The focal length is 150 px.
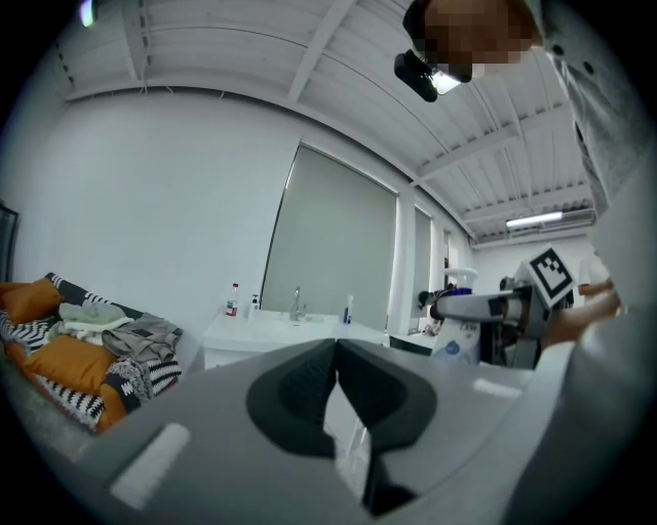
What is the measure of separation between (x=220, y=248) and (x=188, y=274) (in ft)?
0.895

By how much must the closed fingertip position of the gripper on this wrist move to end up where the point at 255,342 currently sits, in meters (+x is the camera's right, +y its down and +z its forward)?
(-0.313, 0.274, 0.434)

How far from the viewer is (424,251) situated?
2.344 meters

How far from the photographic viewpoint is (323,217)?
1.482 m

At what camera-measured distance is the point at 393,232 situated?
6.502 ft

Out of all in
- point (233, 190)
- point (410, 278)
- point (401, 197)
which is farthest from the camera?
point (401, 197)

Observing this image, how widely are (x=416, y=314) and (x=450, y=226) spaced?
78.66 inches

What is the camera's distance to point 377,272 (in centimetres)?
177.4

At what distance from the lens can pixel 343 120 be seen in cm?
135.0

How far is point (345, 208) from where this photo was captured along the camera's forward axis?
1614mm

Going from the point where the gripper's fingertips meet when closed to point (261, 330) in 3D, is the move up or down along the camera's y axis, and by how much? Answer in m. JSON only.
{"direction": "down", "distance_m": 0.301}

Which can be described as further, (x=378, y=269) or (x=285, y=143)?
(x=378, y=269)

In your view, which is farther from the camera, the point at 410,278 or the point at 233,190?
the point at 410,278

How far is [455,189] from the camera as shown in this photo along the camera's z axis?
2104 mm

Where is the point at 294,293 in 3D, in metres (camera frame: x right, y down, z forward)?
(-0.320, 0.278, 1.303)

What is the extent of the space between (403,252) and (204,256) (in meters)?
2.032

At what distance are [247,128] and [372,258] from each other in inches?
71.00

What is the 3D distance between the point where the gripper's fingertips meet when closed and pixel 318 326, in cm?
101.5

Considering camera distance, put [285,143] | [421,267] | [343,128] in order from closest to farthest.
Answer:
[285,143]
[343,128]
[421,267]

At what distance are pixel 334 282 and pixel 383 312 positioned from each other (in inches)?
31.75

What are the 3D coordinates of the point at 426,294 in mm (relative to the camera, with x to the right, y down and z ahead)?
(1514, 526, 2206)

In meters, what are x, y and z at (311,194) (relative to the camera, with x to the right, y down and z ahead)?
(-0.191, -0.663, 1.439)

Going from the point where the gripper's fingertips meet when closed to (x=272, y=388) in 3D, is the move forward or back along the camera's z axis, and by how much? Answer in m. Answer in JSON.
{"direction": "back", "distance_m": 0.064}

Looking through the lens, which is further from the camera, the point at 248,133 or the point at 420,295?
the point at 420,295

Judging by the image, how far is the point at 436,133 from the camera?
4.248 feet

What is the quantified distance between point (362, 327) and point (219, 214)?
1.308 metres

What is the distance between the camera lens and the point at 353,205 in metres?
1.672
